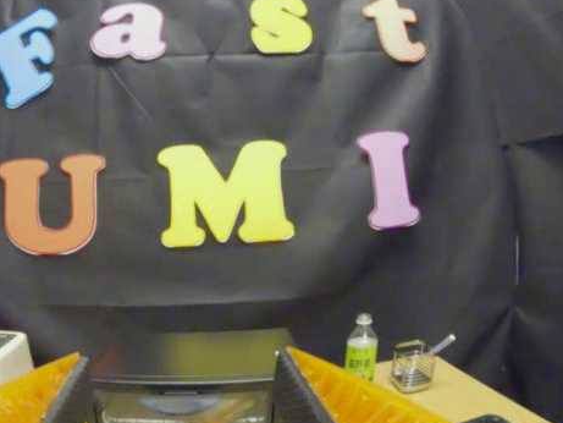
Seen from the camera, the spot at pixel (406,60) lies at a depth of 116.5 cm.
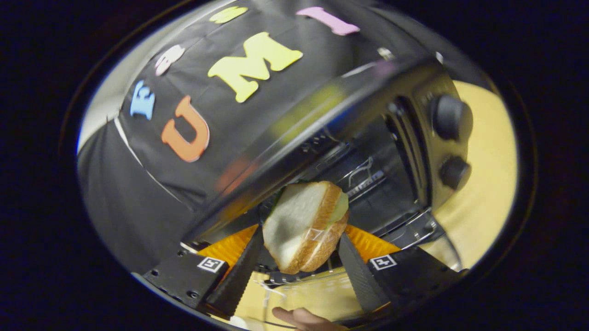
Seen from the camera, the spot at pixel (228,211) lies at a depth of 9.5 cm.
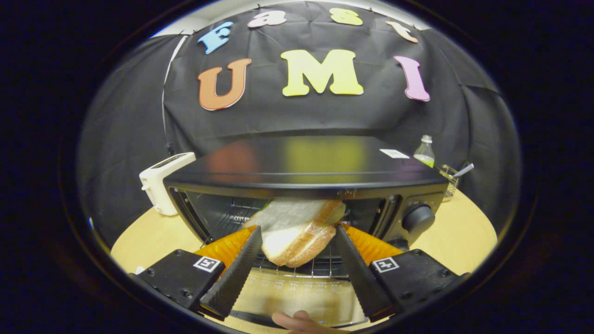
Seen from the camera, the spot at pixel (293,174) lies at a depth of 12.8 cm.
